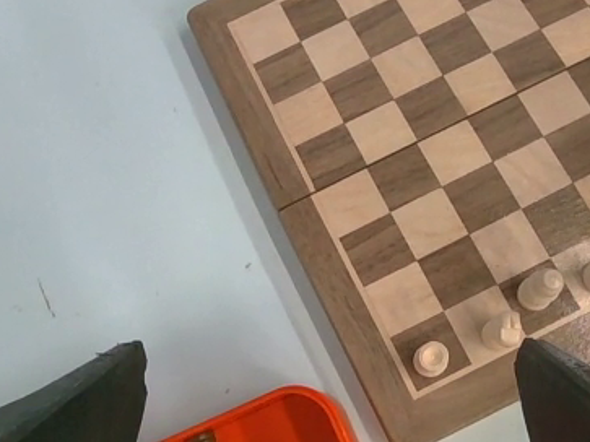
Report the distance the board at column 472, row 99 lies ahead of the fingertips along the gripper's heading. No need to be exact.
21 centimeters.

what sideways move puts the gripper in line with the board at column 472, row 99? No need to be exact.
Right by 7 centimeters.

